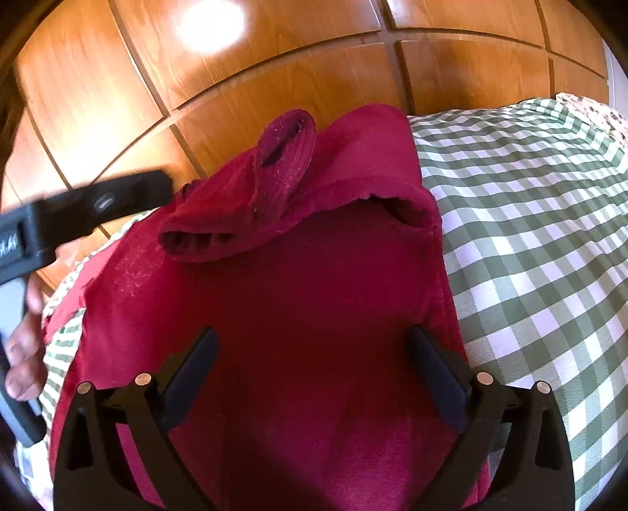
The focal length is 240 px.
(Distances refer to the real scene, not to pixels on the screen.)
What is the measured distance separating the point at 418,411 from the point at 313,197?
0.11m

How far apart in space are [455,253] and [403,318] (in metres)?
0.06

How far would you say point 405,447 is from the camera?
0.07 meters

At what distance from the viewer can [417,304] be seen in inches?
4.46

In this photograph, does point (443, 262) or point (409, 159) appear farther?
point (409, 159)

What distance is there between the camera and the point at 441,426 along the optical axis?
7.5 centimetres

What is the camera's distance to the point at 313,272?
0.463 feet

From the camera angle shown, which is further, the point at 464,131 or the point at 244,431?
the point at 464,131

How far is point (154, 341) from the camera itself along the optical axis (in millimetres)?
150

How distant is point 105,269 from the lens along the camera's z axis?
260 mm

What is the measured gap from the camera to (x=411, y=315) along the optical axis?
0.362 feet

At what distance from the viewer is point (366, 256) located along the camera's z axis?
0.14 metres

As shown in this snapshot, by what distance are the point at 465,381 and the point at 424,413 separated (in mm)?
30

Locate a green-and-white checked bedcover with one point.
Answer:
[529,235]

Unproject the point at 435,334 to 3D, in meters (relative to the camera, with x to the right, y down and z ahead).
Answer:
(0.056, 0.033, 0.101)

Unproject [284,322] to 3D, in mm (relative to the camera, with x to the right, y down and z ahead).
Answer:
(-16, 31, 126)

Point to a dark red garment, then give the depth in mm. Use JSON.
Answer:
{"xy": [298, 314], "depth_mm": 126}

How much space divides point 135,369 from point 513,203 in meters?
0.32
